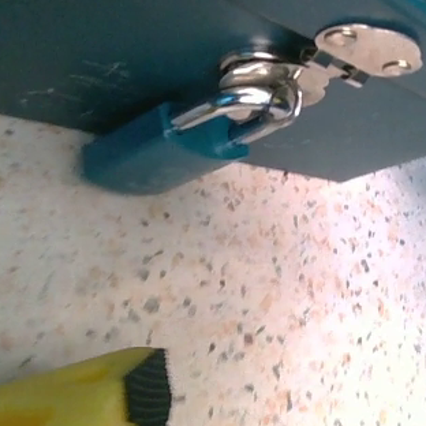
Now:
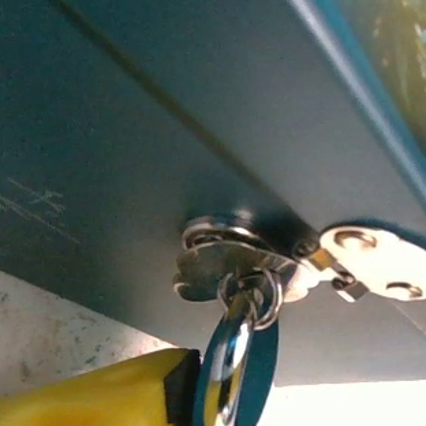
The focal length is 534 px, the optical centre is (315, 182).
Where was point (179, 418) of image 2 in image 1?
on the gripper
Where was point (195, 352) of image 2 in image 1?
on the gripper
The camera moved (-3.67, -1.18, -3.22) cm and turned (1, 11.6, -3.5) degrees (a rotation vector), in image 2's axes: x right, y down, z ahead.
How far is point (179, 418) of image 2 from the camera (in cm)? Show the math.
Same point in image 1: it moves with the camera, so can't triangulate
Depth ≈ 8.3 cm
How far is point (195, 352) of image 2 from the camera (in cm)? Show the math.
Same point in image 1: it moves with the camera, so can't triangulate
Depth ≈ 9.0 cm
